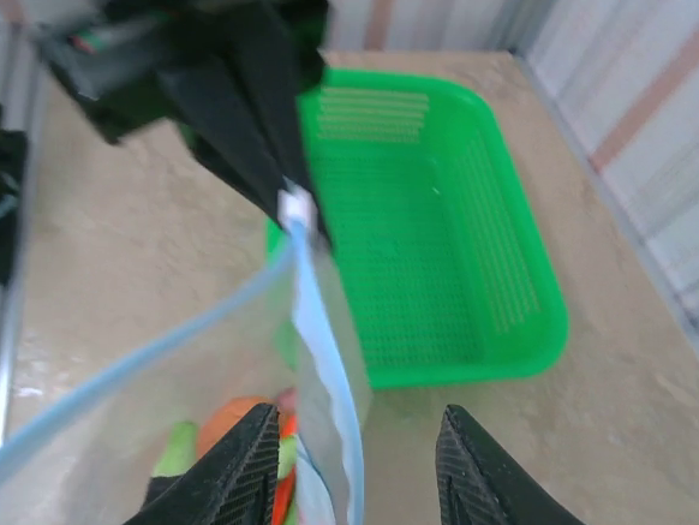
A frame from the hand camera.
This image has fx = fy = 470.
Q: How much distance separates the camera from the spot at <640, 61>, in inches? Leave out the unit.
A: 24.4
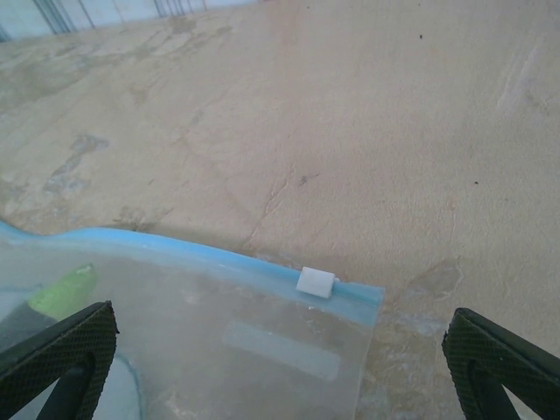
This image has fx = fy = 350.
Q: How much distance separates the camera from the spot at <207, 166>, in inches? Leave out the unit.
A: 8.6
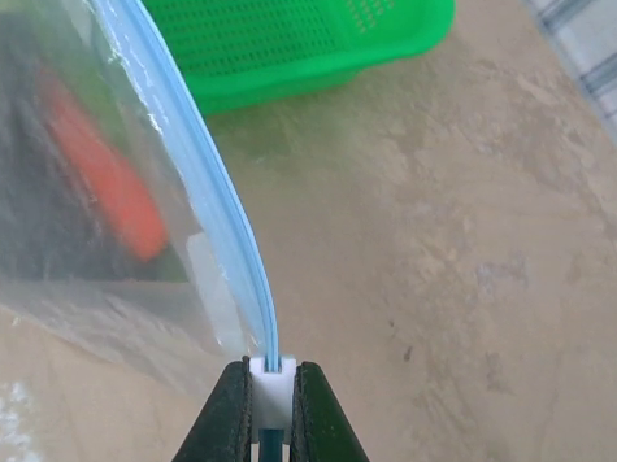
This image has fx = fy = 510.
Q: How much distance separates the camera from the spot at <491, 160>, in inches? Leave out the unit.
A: 18.7
